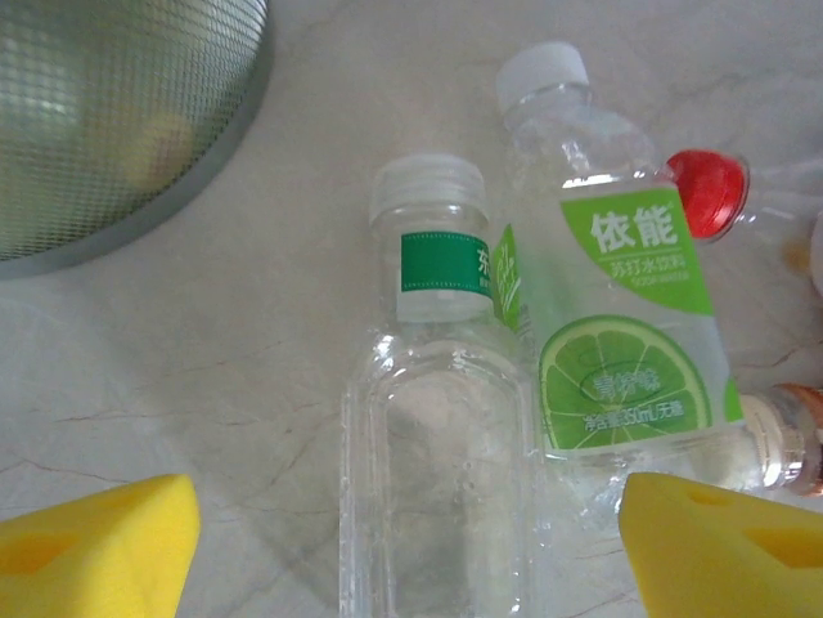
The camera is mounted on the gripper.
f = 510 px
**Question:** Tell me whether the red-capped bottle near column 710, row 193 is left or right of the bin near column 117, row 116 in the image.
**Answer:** right

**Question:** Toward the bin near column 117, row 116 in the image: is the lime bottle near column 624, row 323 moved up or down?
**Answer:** up

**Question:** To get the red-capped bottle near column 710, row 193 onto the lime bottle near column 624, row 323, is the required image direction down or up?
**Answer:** down

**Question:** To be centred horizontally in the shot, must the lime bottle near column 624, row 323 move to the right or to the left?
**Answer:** left

